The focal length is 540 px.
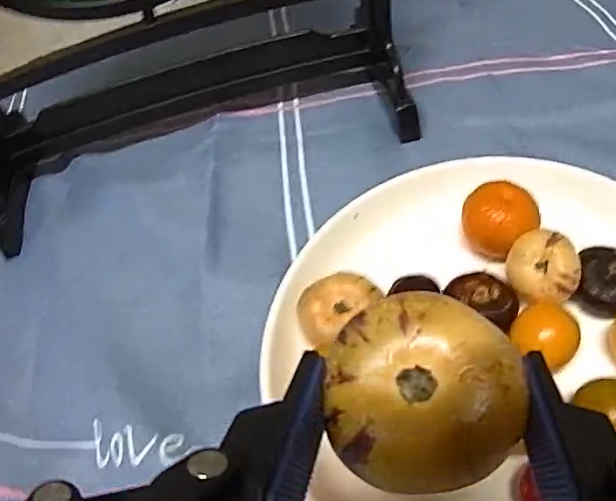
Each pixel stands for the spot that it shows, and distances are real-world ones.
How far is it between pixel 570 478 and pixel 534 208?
234 millimetres

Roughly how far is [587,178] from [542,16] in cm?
23.4

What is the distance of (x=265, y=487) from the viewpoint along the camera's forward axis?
80 mm

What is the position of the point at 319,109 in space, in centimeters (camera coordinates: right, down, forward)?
(0.8, -11.4, 43.0)

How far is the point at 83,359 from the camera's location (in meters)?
0.315

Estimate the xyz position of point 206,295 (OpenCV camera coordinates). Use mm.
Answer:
(-63, 28, 327)

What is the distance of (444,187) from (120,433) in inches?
9.48

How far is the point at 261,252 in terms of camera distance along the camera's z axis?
0.342 metres

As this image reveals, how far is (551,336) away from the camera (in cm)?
23.5

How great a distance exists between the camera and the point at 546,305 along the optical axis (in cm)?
24.4

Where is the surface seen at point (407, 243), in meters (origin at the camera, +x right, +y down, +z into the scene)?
(0.058, -0.004, 0.313)

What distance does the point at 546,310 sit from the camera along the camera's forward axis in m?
0.241

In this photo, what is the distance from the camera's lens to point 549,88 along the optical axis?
1.249 feet

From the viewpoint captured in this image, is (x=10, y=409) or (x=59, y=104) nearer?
(x=10, y=409)

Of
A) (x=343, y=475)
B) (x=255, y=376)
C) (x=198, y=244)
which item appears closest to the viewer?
(x=343, y=475)

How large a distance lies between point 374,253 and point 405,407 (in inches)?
8.34

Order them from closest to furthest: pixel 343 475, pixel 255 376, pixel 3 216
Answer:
pixel 343 475
pixel 255 376
pixel 3 216

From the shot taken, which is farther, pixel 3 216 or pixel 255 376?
pixel 3 216

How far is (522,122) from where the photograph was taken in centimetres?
37.0

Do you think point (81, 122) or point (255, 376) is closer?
point (255, 376)

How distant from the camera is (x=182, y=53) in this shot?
512 mm

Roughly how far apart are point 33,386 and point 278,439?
0.288m

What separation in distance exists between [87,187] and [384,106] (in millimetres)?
253
